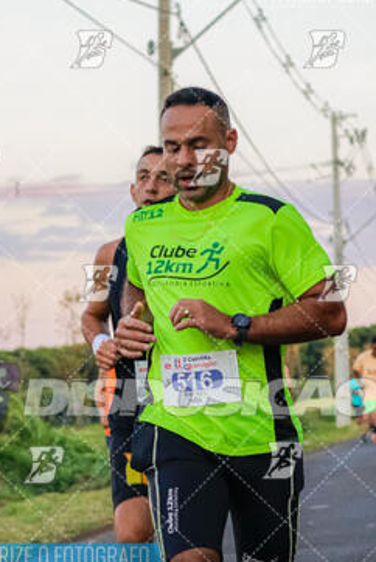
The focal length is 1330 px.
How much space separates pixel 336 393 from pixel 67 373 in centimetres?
1456

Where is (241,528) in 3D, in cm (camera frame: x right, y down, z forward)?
(18, 81, 435)

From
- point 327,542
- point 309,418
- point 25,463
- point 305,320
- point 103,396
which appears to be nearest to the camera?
point 305,320

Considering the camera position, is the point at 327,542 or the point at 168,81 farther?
the point at 168,81

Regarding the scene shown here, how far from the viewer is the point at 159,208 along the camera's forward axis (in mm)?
4551

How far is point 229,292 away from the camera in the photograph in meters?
4.26

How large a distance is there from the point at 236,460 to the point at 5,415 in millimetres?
12614

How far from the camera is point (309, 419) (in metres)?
35.0

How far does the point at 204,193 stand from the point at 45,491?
11247mm

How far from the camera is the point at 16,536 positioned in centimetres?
1058

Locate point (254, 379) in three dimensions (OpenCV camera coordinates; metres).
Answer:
(0.21, 0.32, 4.26)

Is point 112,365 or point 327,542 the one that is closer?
point 112,365

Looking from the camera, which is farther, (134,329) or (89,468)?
(89,468)

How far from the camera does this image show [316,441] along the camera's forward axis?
2725 cm

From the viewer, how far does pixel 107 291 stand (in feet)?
18.2

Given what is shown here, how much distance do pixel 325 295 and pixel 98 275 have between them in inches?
67.6

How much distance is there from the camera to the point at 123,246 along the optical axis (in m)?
5.29

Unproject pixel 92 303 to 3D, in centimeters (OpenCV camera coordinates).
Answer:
(-40, 10, 563)

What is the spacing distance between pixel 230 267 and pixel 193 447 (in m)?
0.59

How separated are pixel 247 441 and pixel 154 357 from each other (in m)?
0.43

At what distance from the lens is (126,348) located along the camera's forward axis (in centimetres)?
437

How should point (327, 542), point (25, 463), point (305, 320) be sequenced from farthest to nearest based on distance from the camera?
1. point (25, 463)
2. point (327, 542)
3. point (305, 320)

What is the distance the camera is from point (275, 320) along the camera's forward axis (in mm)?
4191
